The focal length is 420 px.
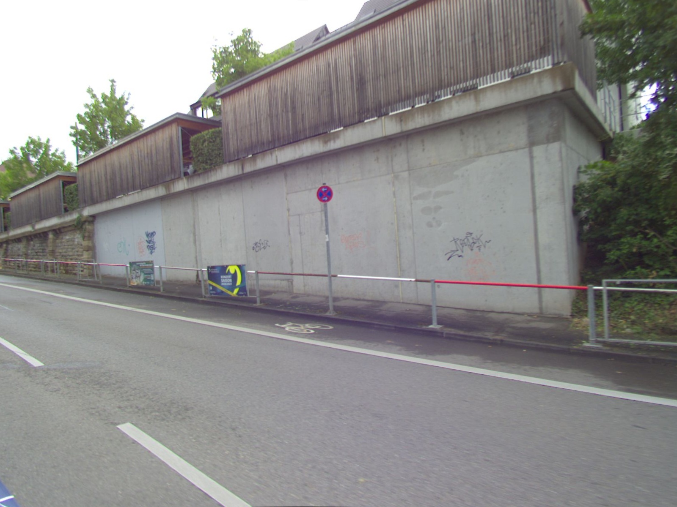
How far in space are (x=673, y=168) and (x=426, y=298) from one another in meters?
5.51

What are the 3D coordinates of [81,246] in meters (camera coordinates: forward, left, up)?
(21.74, 13.86, 0.39)

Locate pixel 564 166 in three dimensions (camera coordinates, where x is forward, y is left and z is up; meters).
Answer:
(9.89, -5.03, 1.90)

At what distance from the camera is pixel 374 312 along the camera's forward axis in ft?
32.0

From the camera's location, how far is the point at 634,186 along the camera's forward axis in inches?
354

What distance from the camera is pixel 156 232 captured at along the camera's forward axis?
57.8 feet

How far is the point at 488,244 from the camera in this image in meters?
9.32

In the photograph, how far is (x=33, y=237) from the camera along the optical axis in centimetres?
2718

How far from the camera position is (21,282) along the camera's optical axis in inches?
817

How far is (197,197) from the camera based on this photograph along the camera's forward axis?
15641mm

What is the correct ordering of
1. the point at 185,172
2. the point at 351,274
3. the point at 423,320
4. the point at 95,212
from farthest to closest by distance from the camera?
the point at 95,212 → the point at 185,172 → the point at 351,274 → the point at 423,320

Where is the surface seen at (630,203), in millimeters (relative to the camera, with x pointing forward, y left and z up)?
(8480, -5521, 934)

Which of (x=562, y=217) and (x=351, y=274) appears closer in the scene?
(x=562, y=217)

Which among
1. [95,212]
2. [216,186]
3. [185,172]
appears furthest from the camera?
[95,212]

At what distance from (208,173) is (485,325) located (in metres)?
10.5

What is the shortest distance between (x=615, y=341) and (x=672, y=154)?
13.8 feet

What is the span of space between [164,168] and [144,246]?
148 inches

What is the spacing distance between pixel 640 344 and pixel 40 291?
62.7ft

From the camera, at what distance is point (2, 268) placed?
2765 centimetres

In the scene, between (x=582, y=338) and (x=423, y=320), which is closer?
(x=582, y=338)

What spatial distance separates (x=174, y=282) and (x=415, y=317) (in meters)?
11.5

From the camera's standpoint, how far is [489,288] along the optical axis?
369 inches

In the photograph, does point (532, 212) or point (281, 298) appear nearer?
point (532, 212)
